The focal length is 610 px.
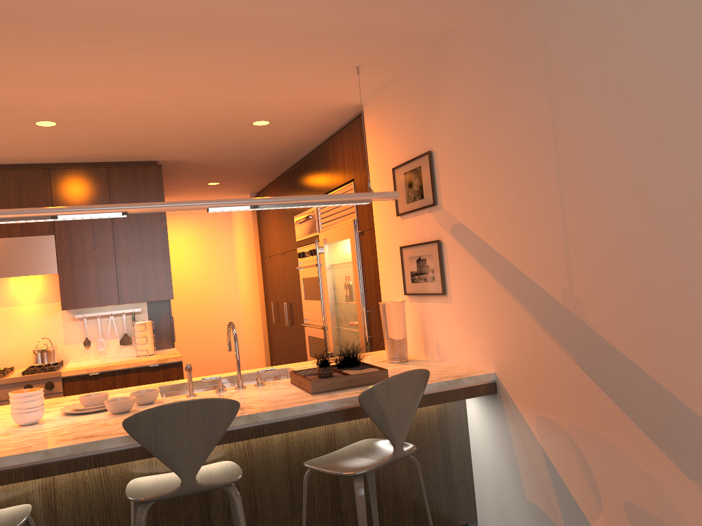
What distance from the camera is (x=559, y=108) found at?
2334mm

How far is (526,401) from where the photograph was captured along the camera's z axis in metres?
2.69

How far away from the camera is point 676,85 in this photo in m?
1.84

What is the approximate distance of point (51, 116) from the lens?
376cm

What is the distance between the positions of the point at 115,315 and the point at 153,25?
11.1 feet

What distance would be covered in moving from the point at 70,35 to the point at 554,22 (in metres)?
2.02

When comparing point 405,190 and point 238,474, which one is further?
point 405,190

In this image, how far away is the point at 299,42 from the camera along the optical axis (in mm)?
2949

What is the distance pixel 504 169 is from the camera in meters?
2.69

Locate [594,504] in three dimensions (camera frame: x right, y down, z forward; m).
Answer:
(0.93, 0.93, 2.34)

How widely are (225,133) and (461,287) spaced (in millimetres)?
2383

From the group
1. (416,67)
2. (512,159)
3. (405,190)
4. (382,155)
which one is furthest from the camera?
(382,155)

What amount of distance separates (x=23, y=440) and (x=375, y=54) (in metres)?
2.44

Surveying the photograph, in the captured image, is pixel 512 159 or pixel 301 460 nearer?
pixel 512 159

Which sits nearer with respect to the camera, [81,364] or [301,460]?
[301,460]

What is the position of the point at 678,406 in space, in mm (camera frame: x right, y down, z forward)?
(1042, 457, 1936)

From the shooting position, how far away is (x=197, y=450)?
7.41ft

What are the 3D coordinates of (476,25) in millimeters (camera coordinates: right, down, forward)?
(578, -1097, 2807)

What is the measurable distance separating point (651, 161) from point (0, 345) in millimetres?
5081

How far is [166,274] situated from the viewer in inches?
207

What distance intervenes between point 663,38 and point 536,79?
2.00 ft

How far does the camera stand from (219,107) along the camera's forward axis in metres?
3.91

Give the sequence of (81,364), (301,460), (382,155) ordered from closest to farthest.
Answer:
1. (301,460)
2. (382,155)
3. (81,364)
